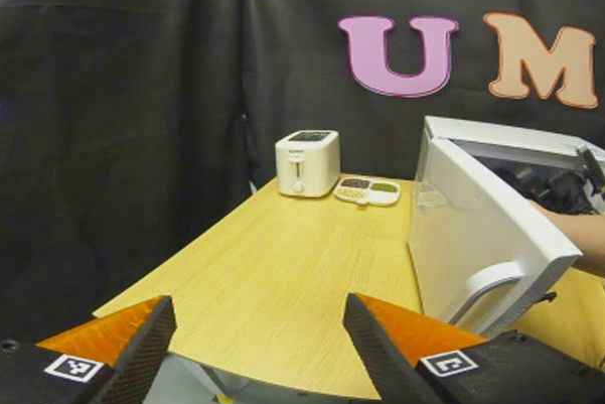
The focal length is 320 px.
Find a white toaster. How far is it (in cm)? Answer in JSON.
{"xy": [306, 162], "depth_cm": 72.8}
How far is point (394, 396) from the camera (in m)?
0.073
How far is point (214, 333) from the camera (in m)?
0.363
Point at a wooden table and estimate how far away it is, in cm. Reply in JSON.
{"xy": [276, 287], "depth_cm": 45.4}
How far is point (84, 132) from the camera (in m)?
0.600
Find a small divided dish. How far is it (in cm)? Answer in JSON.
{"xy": [366, 192], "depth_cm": 77.0}
